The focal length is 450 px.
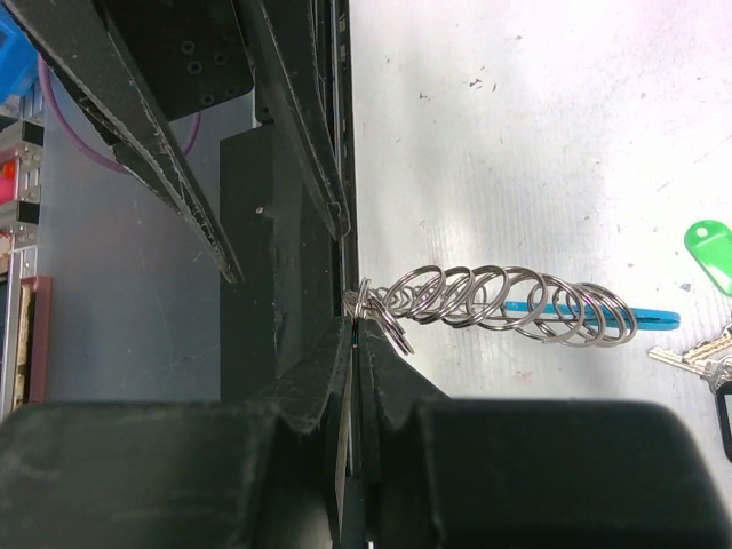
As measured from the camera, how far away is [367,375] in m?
0.096

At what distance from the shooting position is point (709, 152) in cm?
26.3

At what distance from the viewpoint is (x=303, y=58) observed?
129 mm

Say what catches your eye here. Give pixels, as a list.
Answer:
- coil [503,302]

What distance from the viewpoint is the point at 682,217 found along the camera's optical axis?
266 mm

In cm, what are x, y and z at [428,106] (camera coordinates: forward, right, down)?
(35.9, 5.2, -13.2)

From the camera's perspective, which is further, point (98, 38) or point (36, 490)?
point (98, 38)

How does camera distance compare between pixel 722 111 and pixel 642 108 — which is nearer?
pixel 722 111

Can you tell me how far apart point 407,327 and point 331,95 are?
0.705 feet

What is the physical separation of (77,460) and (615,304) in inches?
11.62

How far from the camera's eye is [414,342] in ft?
1.127

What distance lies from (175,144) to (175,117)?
5.6 cm

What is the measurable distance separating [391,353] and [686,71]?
29.0cm

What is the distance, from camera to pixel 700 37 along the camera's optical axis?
27.1 centimetres

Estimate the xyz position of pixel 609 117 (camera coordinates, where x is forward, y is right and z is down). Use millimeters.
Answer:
(292, 161, -102)

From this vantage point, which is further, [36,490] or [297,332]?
[297,332]

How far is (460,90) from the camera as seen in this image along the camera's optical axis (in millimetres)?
346

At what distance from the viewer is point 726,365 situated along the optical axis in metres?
0.248
